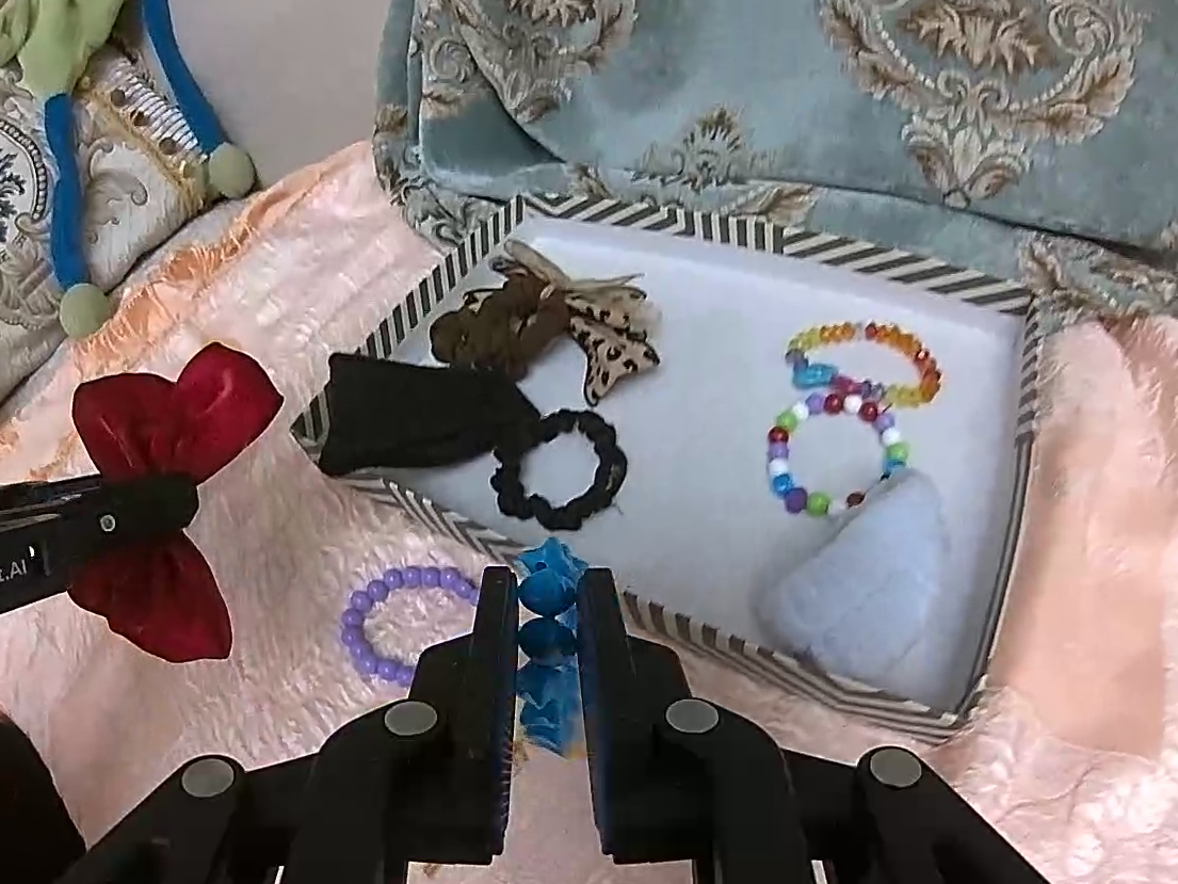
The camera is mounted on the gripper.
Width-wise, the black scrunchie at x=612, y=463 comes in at 63 millimeters.
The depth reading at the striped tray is 270 millimeters.
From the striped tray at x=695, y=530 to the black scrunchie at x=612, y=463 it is 49 millimeters.
